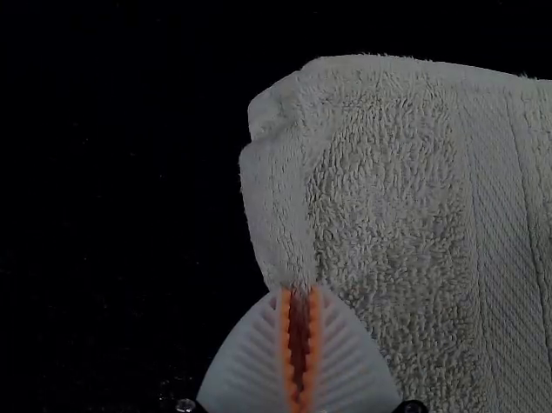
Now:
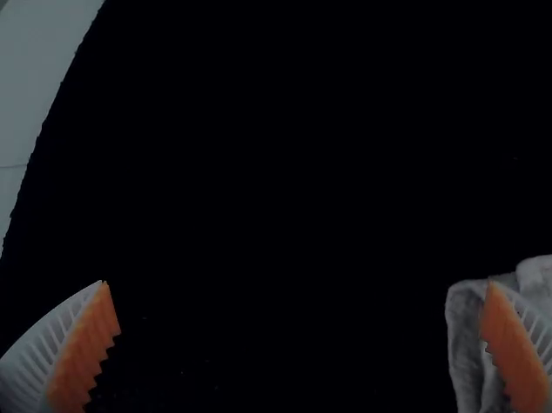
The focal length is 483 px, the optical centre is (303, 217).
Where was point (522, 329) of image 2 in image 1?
on the gripper
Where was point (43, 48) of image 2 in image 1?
out of view
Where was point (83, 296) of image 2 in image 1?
on the gripper
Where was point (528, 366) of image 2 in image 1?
on the gripper
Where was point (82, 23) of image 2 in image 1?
out of view
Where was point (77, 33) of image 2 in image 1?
out of view
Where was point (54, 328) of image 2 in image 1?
on the gripper
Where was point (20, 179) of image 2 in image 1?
out of view
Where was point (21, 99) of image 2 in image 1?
out of view
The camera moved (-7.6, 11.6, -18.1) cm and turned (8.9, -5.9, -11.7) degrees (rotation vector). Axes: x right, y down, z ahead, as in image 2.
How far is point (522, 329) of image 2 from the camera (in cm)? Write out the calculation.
Match in image 1: it moves with the camera, so can't triangulate
Estimated depth ≈ 9.6 cm
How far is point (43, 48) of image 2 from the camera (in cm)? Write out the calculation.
Match in image 1: out of view, so can't triangulate
Estimated depth ≈ 36.9 cm
